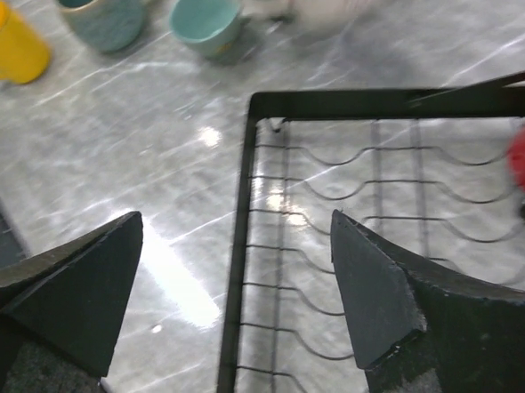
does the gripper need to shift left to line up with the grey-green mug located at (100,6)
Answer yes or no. yes
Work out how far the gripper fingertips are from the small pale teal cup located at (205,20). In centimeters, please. roughly 38.7 centimetres
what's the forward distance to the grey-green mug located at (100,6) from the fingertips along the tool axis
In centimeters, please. roughly 36.1 centimetres
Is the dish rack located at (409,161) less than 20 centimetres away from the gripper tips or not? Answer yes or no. no
